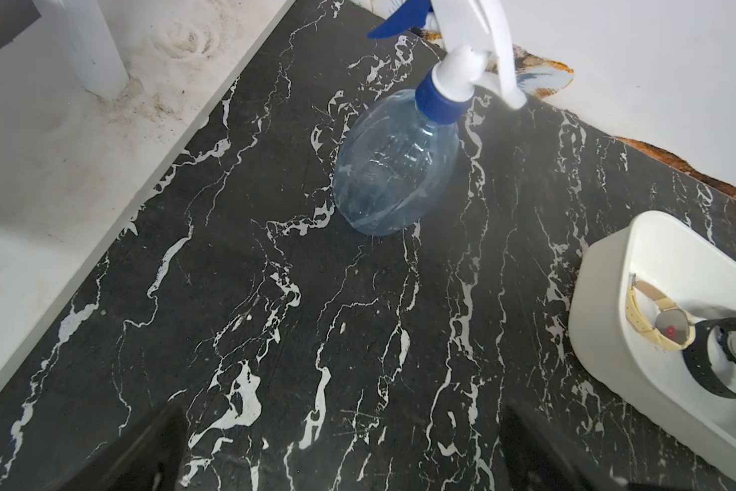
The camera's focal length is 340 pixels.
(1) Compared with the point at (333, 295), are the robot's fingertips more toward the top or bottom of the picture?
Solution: Bottom
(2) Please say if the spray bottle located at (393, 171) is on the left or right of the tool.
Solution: right
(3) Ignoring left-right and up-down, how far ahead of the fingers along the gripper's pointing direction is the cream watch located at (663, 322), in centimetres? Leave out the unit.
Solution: 19.6
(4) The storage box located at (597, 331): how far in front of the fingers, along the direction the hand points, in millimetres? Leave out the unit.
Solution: 151
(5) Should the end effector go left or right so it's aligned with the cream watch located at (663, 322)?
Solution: right
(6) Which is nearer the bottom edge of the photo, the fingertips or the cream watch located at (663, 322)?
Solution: The fingertips
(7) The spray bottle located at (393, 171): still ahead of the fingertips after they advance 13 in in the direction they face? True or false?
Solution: False
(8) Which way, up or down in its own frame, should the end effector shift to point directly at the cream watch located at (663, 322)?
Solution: down
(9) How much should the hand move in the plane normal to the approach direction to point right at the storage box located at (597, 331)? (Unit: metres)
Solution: right 0.212 and down 0.110
